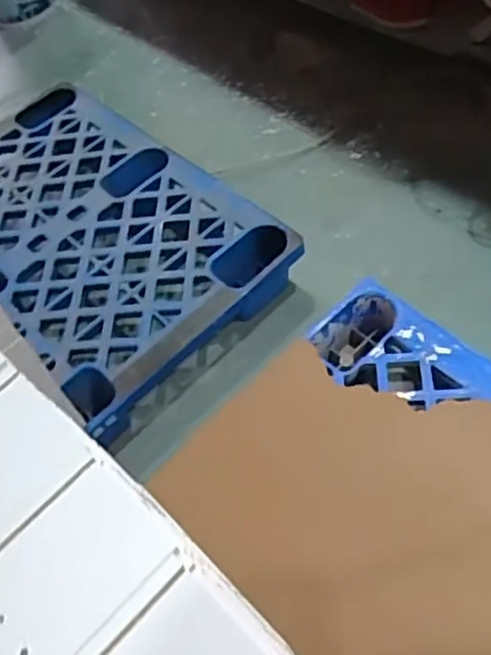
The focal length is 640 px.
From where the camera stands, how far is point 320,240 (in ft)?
5.17

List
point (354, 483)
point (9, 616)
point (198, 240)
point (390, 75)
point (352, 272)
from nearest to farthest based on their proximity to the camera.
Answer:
point (9, 616)
point (354, 483)
point (198, 240)
point (352, 272)
point (390, 75)

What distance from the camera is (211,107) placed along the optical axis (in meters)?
1.87

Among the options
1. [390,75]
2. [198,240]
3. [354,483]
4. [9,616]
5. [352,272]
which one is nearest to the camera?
[9,616]

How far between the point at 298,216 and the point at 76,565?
1203mm

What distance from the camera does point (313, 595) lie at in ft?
3.30

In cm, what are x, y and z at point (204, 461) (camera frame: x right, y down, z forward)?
(-6.9, 22.8, 110.8)

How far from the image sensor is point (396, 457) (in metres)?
1.12

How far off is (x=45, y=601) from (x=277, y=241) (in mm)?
1052

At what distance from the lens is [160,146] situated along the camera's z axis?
1624mm

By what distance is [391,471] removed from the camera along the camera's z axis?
1.11 m

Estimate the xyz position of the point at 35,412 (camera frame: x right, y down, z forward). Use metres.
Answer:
(-0.184, 0.074, 0.568)

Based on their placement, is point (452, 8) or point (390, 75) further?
point (390, 75)

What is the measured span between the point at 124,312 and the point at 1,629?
3.068 ft

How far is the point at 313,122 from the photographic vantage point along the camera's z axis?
1766 mm

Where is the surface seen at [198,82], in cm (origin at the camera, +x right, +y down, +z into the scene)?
(-14.1, -73.6, 191.1)

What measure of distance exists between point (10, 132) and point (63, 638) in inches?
60.36

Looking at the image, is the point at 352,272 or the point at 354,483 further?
the point at 352,272

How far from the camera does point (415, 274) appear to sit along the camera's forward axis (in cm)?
152.1

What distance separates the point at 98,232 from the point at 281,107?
26.93 inches

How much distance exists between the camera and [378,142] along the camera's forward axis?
1711 mm

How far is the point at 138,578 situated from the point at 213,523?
23.14 inches

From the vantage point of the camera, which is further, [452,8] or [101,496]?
[452,8]
